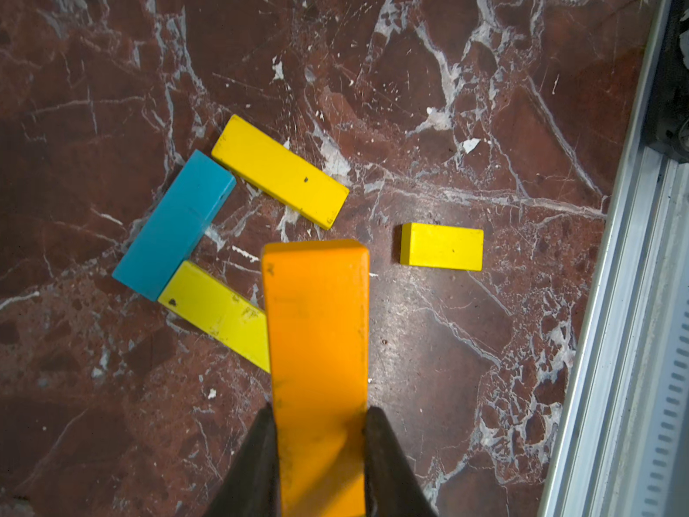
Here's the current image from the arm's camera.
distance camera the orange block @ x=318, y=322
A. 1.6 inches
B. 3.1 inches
B
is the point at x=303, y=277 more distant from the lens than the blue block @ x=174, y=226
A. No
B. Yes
A
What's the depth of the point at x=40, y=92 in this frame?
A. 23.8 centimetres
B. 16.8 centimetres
B
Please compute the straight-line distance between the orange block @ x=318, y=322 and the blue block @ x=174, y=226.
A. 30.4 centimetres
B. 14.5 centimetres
B
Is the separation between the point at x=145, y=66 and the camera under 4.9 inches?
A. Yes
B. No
B
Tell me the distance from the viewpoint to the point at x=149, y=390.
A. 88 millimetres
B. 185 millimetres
B
